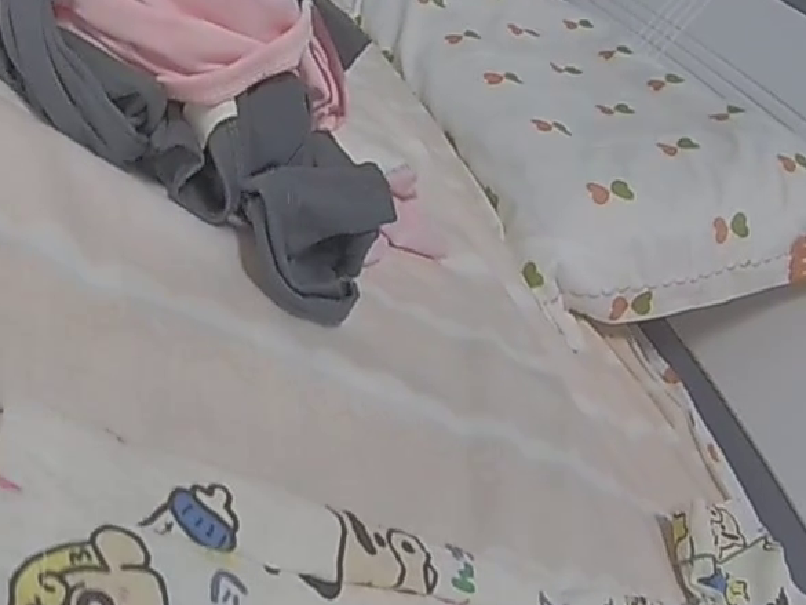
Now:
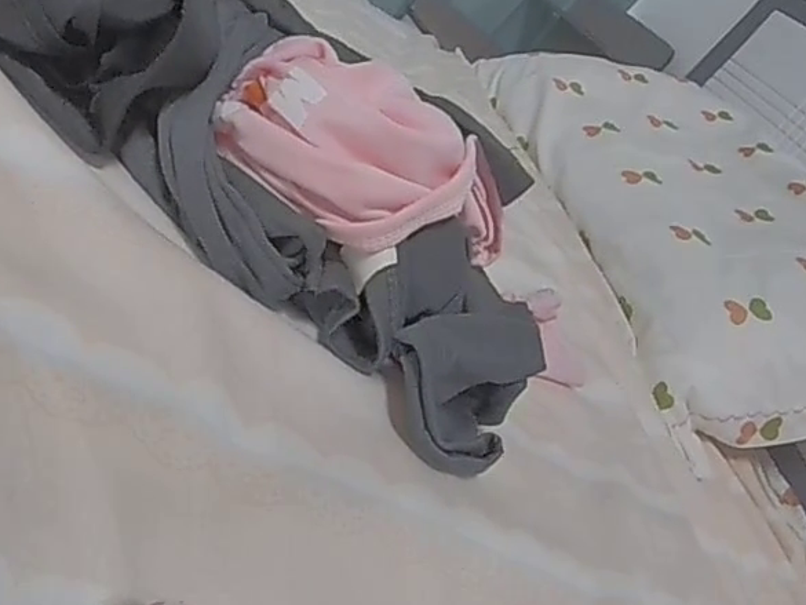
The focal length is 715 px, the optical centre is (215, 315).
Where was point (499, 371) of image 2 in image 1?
[349, 220]
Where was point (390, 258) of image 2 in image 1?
[230, 110]
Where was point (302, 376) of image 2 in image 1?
[151, 225]
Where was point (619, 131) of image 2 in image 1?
[480, 38]
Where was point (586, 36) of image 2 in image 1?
out of view
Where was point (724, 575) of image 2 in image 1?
[604, 433]
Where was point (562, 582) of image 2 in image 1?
[433, 420]
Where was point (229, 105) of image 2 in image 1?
out of view
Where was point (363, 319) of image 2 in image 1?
[208, 171]
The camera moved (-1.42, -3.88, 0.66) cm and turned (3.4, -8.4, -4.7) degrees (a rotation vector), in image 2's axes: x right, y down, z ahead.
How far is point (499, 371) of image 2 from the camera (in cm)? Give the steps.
Match in image 1: (349, 220)
Lens distortion: too large to triangulate
Depth ~ 28.1 cm
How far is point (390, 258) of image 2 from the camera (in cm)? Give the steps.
Match in image 1: (230, 110)
Lens distortion: small
Corrected for the turn = (230, 110) rotated by (-3.4, 8.4, 4.7) degrees = (350, 159)
Parallax in y = 159 - 258 = -99 px
Pixels from centre = 159 - 315 = -156 px
Depth = (focal length * move down - pixels from centre * move ahead) / parallax = (715 * (-3.88) - (-156) * 0.66) / (-99) = (-2774.2 - (-102.96)) / (-99) = -2671.24 / (-99) = 27.0 cm
